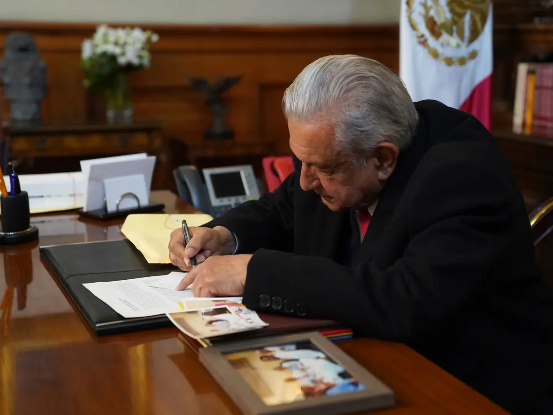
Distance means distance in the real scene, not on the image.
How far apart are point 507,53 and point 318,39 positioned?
52.6 inches

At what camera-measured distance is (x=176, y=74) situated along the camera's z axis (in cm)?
496

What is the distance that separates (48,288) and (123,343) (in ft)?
1.30

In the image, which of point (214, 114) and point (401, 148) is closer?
point (401, 148)

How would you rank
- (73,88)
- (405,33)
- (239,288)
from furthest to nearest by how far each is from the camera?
(73,88) → (405,33) → (239,288)

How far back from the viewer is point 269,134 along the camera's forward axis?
17.4ft

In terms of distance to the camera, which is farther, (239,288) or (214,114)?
(214,114)

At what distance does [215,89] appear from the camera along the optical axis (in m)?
4.83

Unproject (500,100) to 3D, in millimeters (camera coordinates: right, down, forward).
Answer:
(1410, -671, 4626)

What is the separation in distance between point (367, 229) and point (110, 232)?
0.86m

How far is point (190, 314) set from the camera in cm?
127

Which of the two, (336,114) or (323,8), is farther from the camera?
(323,8)

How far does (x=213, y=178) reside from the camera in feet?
8.73

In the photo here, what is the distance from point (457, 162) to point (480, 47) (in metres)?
2.58

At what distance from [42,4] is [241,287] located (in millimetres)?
3787

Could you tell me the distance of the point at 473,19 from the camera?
3.68 m

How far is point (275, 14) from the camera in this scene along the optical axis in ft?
16.8

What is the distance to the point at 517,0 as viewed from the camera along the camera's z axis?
4.52 metres

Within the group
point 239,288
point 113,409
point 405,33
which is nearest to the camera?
point 113,409

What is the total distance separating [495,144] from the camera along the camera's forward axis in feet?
4.87

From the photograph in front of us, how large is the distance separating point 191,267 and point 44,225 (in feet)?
2.52

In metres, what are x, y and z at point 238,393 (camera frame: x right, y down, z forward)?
(-0.05, 0.25, 0.97)

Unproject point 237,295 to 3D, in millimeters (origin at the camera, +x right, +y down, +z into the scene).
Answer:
(-74, 165, 1380)
